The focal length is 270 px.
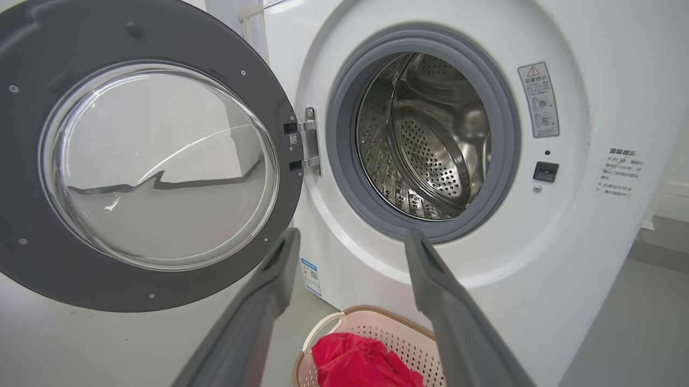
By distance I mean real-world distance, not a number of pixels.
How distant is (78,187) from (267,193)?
28.3 cm

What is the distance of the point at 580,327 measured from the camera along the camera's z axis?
33.2 cm

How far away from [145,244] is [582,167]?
0.628 meters

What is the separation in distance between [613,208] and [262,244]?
553 millimetres

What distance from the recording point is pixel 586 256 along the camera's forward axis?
300mm

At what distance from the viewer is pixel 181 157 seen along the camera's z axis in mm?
425

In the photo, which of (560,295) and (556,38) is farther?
(560,295)

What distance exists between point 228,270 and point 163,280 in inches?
4.41

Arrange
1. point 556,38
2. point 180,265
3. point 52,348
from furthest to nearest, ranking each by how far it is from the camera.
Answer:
point 52,348, point 180,265, point 556,38

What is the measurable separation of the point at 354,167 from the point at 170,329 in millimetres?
693

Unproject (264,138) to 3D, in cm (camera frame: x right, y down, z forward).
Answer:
(-15.0, -14.5, 49.9)

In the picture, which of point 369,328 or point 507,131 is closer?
point 507,131

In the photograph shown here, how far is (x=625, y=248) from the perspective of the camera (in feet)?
0.893

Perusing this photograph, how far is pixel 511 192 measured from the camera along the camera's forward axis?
0.352m

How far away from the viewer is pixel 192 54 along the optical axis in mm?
399

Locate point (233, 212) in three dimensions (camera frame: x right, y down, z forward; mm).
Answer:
(-211, -5, 510)

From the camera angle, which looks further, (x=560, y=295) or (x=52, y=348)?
(x=52, y=348)

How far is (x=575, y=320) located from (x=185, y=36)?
0.681 m

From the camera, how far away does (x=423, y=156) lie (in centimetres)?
82.7

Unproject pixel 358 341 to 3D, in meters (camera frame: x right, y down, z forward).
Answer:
(0.031, 0.253, 0.528)

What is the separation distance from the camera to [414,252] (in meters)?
0.093

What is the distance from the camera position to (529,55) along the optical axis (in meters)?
0.284

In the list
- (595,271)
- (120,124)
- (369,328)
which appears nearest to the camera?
(595,271)
